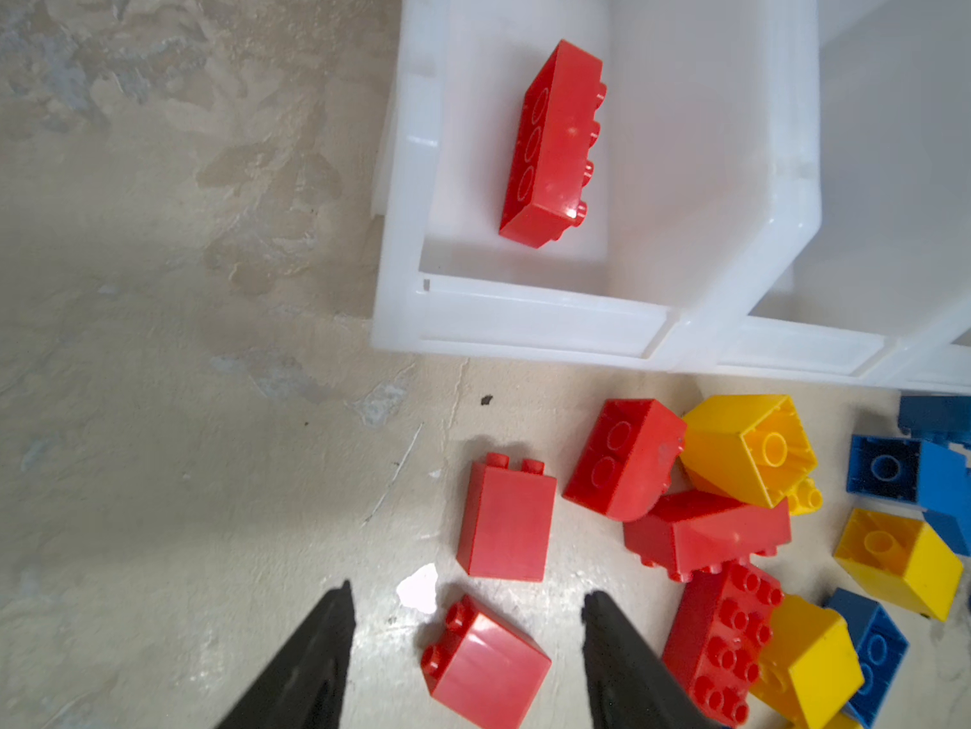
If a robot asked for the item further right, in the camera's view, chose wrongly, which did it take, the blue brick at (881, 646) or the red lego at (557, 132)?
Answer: The red lego
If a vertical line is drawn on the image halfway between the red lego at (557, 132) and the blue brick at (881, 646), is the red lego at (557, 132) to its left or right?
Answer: Left
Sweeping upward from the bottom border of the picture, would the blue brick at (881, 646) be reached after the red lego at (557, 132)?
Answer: No
